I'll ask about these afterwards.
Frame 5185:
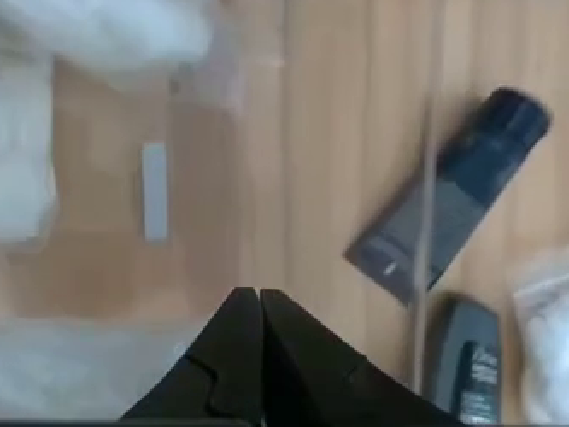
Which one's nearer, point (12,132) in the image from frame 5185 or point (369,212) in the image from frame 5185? Point (12,132) in the image from frame 5185.
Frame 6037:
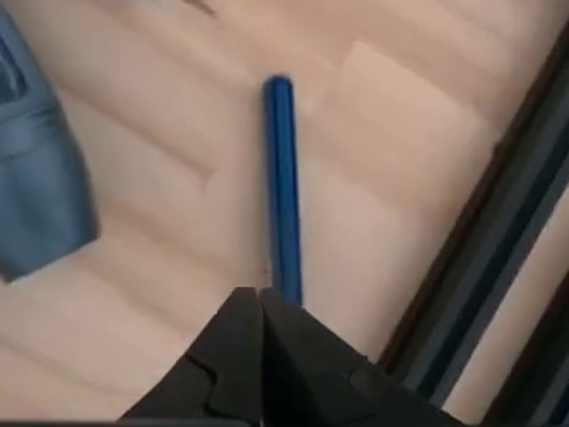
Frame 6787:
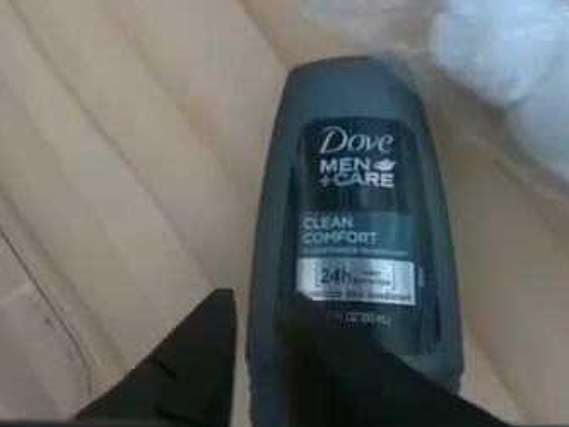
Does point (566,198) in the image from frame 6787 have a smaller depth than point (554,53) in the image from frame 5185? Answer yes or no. Yes.
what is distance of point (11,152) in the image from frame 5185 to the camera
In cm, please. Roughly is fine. Roughly 16 centimeters.
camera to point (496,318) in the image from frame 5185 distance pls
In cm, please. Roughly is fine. Roughly 28 centimeters.
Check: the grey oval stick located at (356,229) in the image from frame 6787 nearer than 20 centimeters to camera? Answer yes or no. Yes.
